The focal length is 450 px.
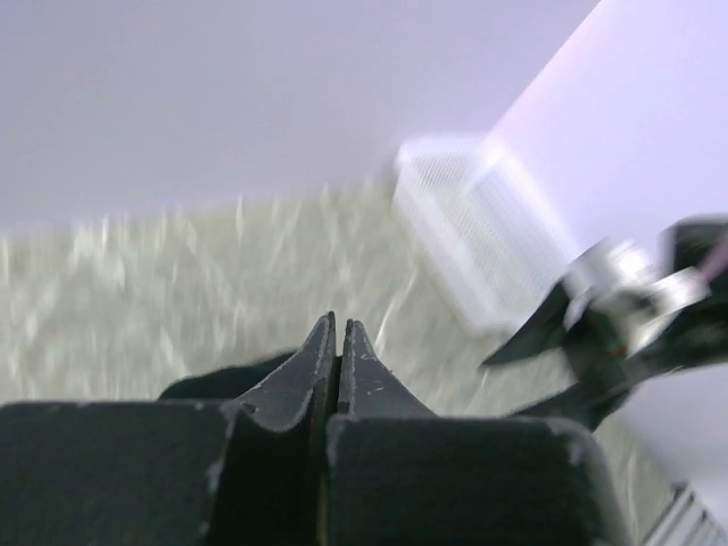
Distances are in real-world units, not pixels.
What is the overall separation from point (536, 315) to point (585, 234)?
18.40 inches

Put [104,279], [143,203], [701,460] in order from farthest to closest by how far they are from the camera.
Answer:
[701,460] > [143,203] > [104,279]

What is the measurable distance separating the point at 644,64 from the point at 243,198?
626 millimetres

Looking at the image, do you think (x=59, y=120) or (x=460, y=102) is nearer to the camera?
(x=59, y=120)

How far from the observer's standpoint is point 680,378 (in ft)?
2.34

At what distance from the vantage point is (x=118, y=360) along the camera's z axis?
0.48 meters

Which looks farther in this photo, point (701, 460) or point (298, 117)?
point (701, 460)

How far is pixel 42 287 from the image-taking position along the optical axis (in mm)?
485

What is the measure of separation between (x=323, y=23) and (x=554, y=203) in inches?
21.15

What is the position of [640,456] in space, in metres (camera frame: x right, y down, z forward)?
(0.468, 0.304, 0.739)

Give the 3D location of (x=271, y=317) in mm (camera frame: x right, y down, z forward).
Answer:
(-119, 55, 583)

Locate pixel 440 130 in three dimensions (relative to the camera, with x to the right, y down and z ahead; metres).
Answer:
(0.138, -0.257, 0.784)

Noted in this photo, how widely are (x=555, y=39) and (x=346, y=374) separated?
31.45 inches

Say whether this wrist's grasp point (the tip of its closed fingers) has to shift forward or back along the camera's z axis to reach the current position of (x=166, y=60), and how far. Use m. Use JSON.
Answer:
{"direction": "forward", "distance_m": 0.276}

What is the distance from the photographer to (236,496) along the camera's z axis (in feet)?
0.13

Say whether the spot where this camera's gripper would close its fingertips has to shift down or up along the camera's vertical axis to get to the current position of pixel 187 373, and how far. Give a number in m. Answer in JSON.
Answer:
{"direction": "down", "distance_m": 0.093}

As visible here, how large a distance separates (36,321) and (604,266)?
541mm

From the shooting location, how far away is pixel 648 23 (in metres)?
0.64

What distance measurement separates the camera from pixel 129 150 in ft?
1.62

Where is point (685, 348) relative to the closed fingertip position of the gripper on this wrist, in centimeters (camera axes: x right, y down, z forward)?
(26.0, 4.0, 19.7)

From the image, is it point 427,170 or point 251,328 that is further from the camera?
point 427,170

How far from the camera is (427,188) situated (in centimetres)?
84.7

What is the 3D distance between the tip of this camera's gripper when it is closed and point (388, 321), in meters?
0.51

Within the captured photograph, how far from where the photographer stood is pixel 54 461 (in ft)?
0.10

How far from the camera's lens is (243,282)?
0.59 meters

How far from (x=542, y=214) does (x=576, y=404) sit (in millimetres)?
534

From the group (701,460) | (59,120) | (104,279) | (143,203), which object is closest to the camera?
(59,120)
